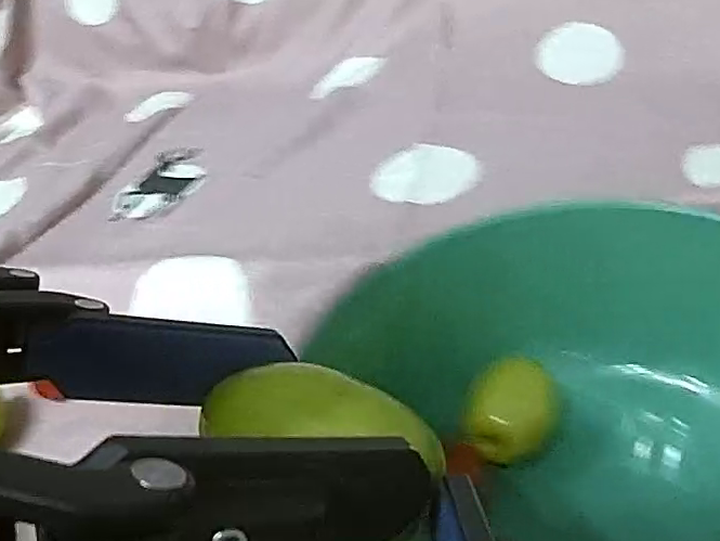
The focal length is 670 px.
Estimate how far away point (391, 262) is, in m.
0.233
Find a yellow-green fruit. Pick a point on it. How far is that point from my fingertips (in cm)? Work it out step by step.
Where the fingertips would meet: pixel (344, 508), depth ≈ 12.9 cm
Yellow-green fruit: pixel (511, 402), depth ≈ 23.5 cm
Forward = object depth - fingertip depth = 23.5 - 12.9 = 10.6 cm
Right of the fingertips ≈ 6.2 cm
Down from the fingertips ≈ -0.8 cm
Distance = √(forward² + right² + down²) = √(10.6² + 6.2² + (-0.8)²) = 12.3 cm
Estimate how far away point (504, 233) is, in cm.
24.3
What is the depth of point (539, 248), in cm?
24.7
